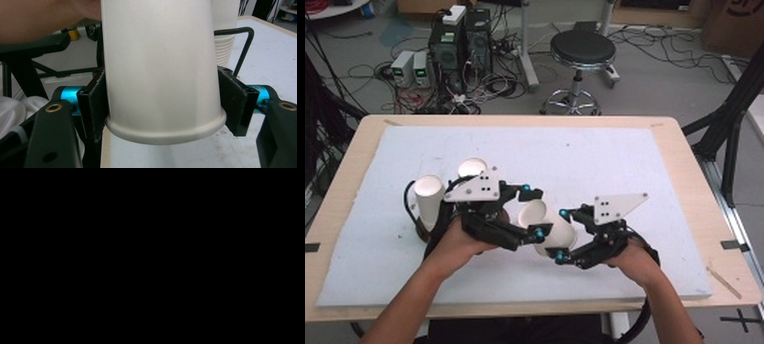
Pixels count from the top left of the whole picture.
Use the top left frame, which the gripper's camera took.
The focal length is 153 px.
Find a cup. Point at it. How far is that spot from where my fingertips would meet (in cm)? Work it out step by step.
Where the fingertips would meet: pixel (160, 92), depth ≈ 11.2 cm
Cup: pixel (159, 66), depth ≈ 7.3 cm
Ahead = object depth - fingertip depth = 7.3 - 11.2 = -3.9 cm
Right of the fingertips ≈ -0.4 cm
Down from the fingertips ≈ -1.5 cm
Straight-line distance = √(ahead² + right² + down²) = √((-3.9)² + (-0.4)² + (-1.5)²) = 4.2 cm
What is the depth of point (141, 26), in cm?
7.1
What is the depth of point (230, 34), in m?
0.181
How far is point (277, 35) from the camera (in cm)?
43.9
